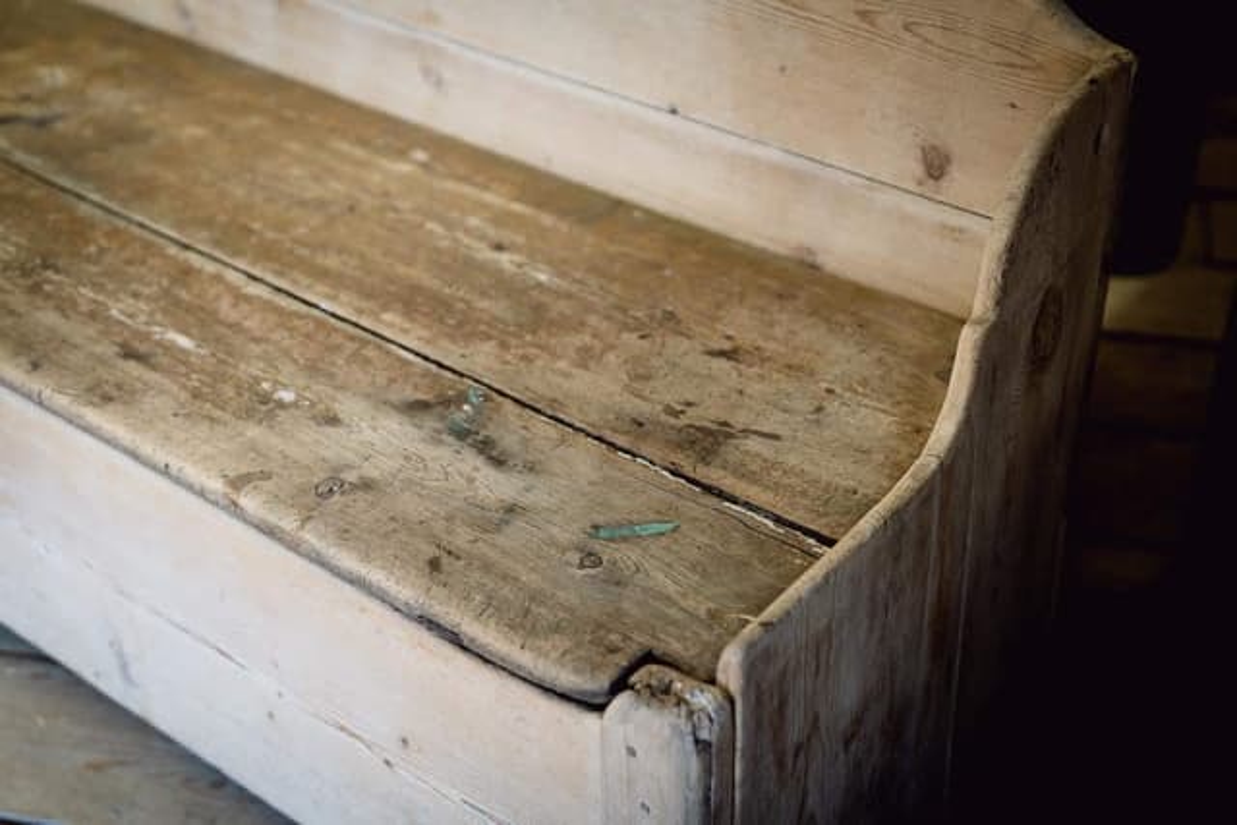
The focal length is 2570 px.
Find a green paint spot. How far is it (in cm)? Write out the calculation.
Location: (631, 530)
Opposite edges: (588, 534), (677, 526)
Size in the image = √((677 − 588)² + (534 − 526)²) = 89 px
Physical size ≈ 5.5 cm
Depth = focal length × physical size ÷ size in the image = 2570 × 5.5 ÷ 89 = 158.8 cm
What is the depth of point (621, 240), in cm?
188.5
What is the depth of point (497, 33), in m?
1.95
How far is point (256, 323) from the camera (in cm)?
179.0
